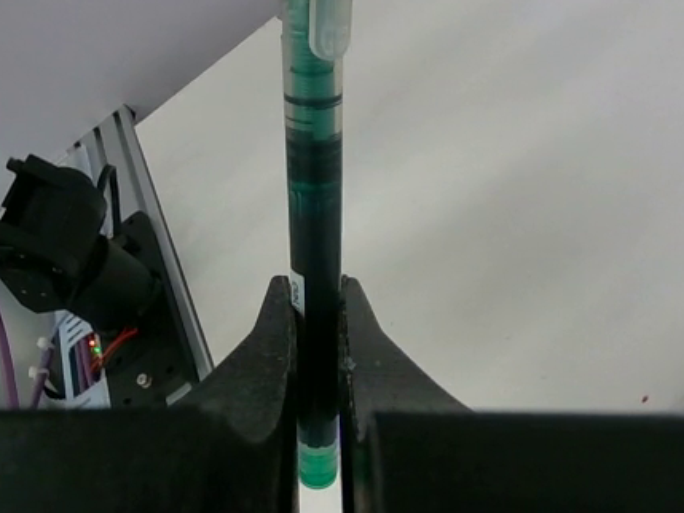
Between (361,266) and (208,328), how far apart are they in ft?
0.425

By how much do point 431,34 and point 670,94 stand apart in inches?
8.33

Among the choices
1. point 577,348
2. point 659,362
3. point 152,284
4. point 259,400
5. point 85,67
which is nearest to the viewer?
point 259,400

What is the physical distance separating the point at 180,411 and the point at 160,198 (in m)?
0.582

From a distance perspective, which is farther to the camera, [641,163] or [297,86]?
[641,163]

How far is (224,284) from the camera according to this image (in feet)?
1.607

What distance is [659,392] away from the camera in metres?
0.307

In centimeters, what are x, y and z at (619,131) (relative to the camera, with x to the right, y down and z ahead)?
(17.5, -7.9, 39.0)

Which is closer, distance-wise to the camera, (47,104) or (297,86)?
(297,86)

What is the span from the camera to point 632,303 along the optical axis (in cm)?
33.4

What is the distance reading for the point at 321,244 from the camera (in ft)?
0.371

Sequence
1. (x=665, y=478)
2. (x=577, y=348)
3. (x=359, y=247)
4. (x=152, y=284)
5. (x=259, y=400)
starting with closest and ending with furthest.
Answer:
1. (x=665, y=478)
2. (x=259, y=400)
3. (x=577, y=348)
4. (x=359, y=247)
5. (x=152, y=284)

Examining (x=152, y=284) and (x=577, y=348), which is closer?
(x=577, y=348)

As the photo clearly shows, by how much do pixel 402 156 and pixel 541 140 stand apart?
102 mm

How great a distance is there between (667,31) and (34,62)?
24.07 inches

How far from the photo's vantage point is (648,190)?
36.1cm

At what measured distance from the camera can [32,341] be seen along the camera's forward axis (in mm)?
566

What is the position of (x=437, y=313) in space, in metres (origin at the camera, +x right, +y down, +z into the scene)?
(0.058, 0.034, 0.386)

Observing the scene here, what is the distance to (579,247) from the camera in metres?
0.364

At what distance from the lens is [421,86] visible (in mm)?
498

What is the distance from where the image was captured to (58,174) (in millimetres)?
424

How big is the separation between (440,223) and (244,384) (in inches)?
13.52

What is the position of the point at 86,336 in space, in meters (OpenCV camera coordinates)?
(-0.218, 0.068, 0.532)
